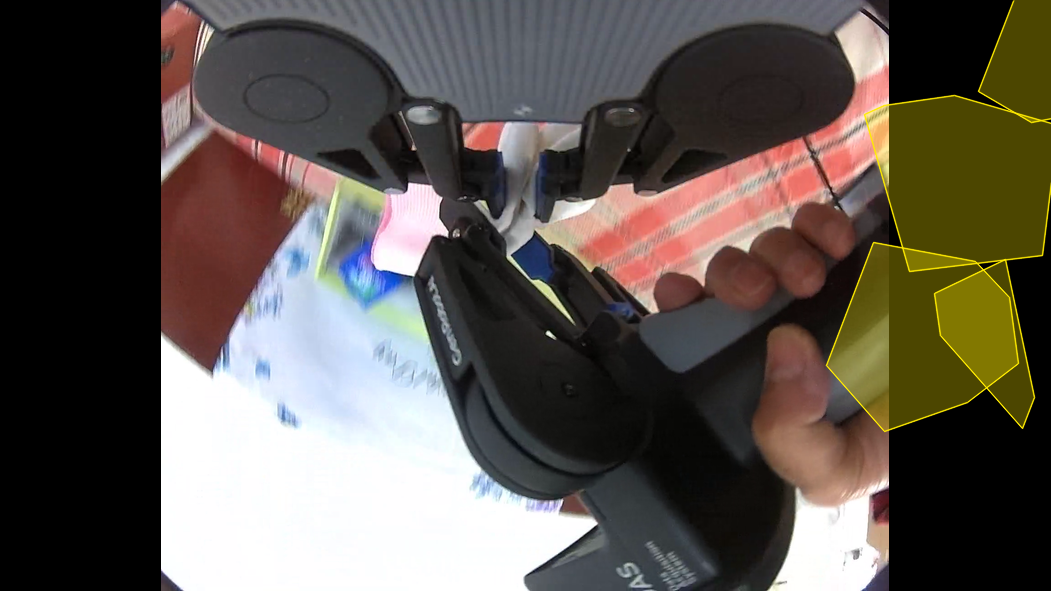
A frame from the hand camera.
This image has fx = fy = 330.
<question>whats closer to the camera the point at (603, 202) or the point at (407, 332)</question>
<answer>The point at (603, 202)</answer>
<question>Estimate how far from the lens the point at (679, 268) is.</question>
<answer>341 mm</answer>
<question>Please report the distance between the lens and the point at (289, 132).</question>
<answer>52 mm</answer>
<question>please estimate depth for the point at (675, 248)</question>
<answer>321 mm</answer>
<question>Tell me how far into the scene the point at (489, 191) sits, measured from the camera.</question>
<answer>102 mm</answer>
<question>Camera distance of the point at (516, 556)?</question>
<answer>363 mm</answer>
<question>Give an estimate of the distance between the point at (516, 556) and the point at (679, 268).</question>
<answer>428 mm</answer>
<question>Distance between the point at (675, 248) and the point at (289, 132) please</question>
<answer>338 mm</answer>
